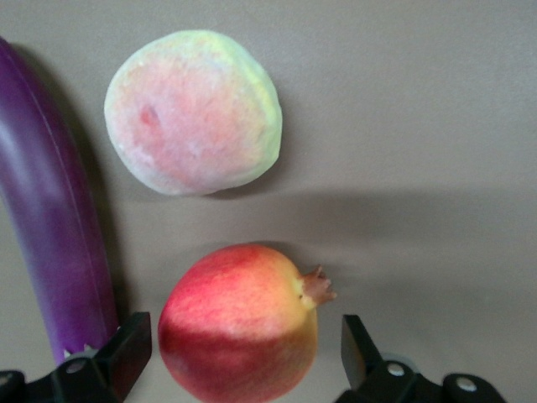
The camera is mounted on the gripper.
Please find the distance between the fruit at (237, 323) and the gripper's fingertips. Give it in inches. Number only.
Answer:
1.3
